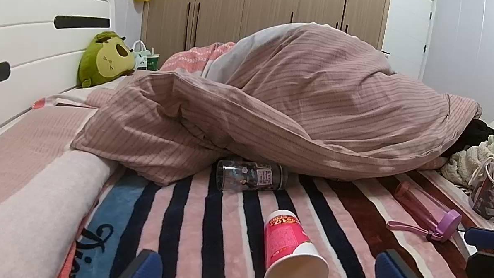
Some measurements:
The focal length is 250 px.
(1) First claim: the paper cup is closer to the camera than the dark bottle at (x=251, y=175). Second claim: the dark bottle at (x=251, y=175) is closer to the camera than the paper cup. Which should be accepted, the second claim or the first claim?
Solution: the first claim
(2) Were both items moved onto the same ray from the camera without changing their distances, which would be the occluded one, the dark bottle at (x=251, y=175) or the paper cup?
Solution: the dark bottle
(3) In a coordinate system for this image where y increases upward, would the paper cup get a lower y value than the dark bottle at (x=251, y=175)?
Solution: yes
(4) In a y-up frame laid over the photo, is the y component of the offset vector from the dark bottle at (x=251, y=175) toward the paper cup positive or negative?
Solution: negative
